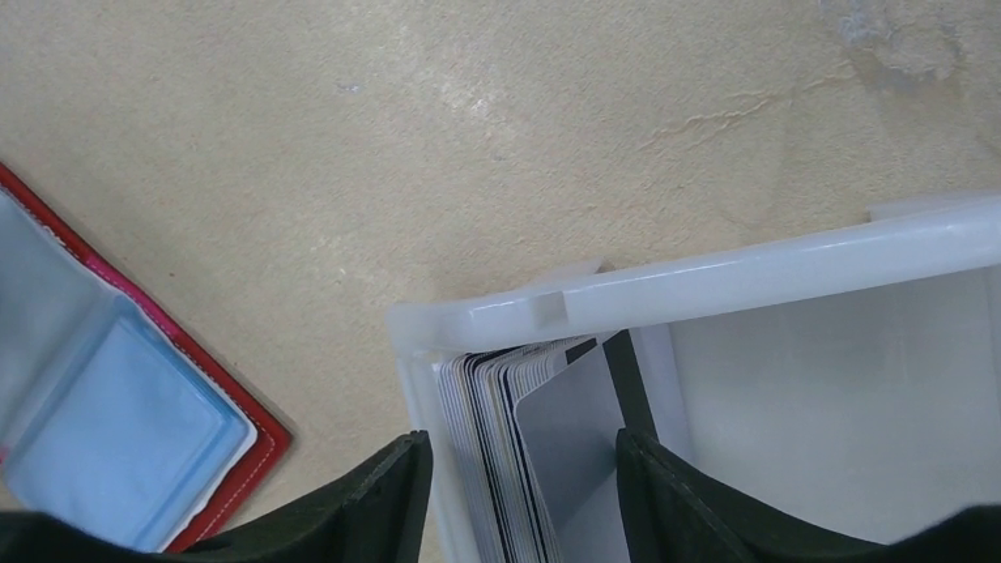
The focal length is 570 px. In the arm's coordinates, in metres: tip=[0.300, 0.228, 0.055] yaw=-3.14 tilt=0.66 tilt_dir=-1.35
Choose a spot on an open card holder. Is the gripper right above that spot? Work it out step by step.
Open card holder: pixel (98, 433)
Spot straight below the gripper: (523, 421)
Gap right in the picture ~ -0.166 m
Gap up in the picture ~ -0.027 m
Picture right, in the arm's axes = (cos(yaw), sin(yaw)) = (cos(-3.14), sin(-3.14)) = (-1.000, -0.002)
Picture up, in the arm's axes = (-sin(yaw), cos(yaw)) = (0.002, -1.000)
Move = gap right * picture right + gap up * picture up = -0.166 * (-1.000, -0.002) + (-0.027) * (0.002, -1.000) = (0.166, 0.027) m
New position = tip + move = (0.300, 0.228) + (0.166, 0.027) = (0.466, 0.255) m
Distance to move = sqrt(0.166**2 + 0.027**2) = 0.168 m
Lined up (within 0.02 m)? 0.168 >= 0.02, so no
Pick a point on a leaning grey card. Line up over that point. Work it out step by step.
Leaning grey card: pixel (569, 446)
Spot straight below the gripper: (523, 421)
Gap right in the picture ~ 0.013 m
Gap up in the picture ~ -0.001 m
Picture right, in the arm's axes = (cos(yaw), sin(yaw)) = (cos(-3.14), sin(-3.14)) = (-1.000, -0.002)
Picture up, in the arm's axes = (-sin(yaw), cos(yaw)) = (0.002, -1.000)
Move = gap right * picture right + gap up * picture up = 0.013 * (-1.000, -0.002) + (-0.001) * (0.002, -1.000) = (-0.013, 0.001) m
New position = tip + move = (0.300, 0.228) + (-0.013, 0.001) = (0.287, 0.229) m
Distance to move = sqrt((-0.013)**2 + 0.001**2) = 0.013 m
Lined up already (within 0.02 m)? 0.013 < 0.02, so yes
